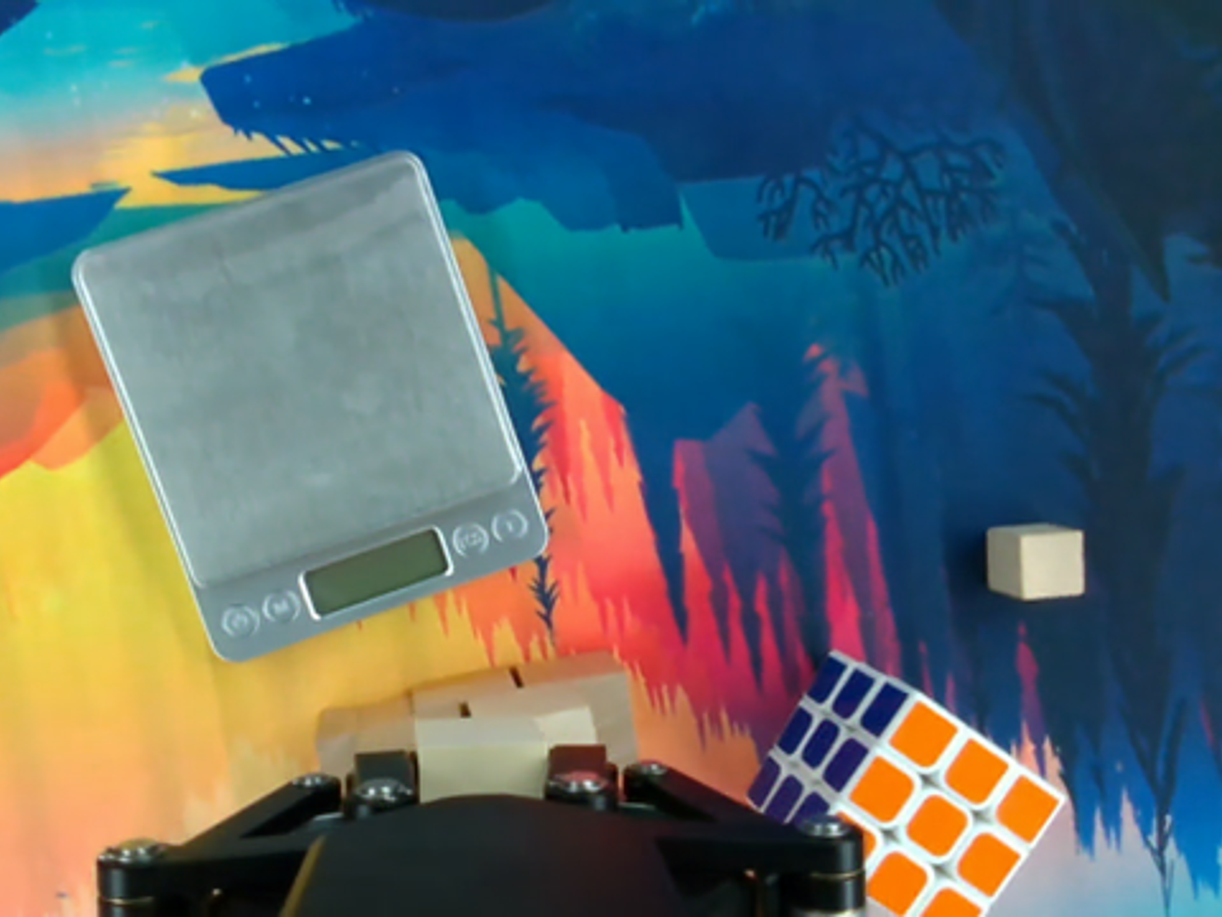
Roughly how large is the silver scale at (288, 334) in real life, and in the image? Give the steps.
Real span ≈ 12.5 cm
Opposite edges: (242, 205), (382, 609)
Span in pixels = √((382 − 242)² + (609 − 205)²) = 428 px
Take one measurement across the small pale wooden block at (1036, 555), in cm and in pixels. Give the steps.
Real span ≈ 2.3 cm
Opposite edges: (1036, 526), (1036, 599)
Span in pixels = 599 − 526 = 73 px
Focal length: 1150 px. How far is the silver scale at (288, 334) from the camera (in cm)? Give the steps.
Distance from the camera = focal length × real span / span in pixels = 1150 × 12.5 / 428 = 33.6 cm
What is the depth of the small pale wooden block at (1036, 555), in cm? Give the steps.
Distance from the camera = focal length × real span / span in pixels = 1150 × 2.3 / 73 = 36.2 cm
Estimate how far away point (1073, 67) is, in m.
0.36
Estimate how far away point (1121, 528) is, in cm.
37.4
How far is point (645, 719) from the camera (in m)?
0.37
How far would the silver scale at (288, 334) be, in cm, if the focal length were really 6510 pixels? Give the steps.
Distance from the camera = focal length × real span / span in pixels = 6510 × 12.5 / 428 = 190.1 cm
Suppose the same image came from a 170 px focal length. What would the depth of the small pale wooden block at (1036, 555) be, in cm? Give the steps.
Distance from the camera = focal length × real span / span in pixels = 170 × 2.3 / 73 = 5.4 cm
